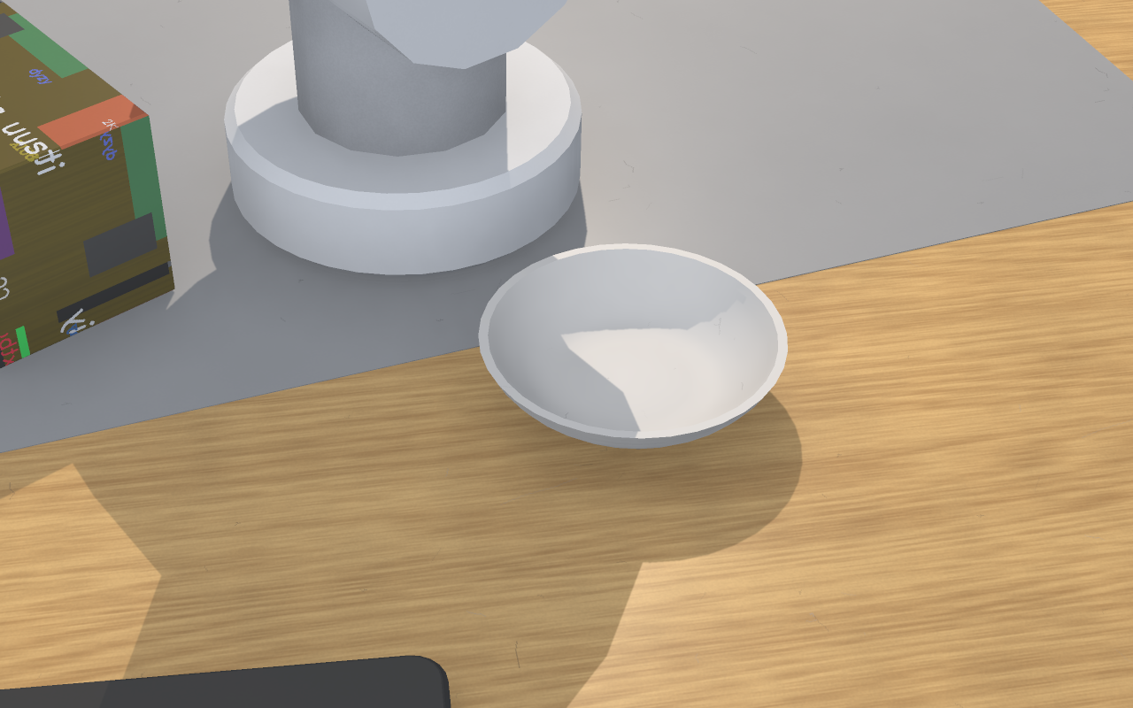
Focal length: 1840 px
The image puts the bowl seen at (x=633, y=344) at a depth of 60.3 cm.
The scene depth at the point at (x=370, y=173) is 62.3 cm.
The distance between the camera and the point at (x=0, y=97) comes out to 58.8 cm.
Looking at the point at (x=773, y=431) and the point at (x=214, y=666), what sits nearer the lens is the point at (x=214, y=666).
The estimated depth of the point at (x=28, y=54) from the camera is 60.9 cm.
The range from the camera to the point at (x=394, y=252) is 62.4 cm.
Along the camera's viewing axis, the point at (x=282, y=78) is 66.9 cm out.
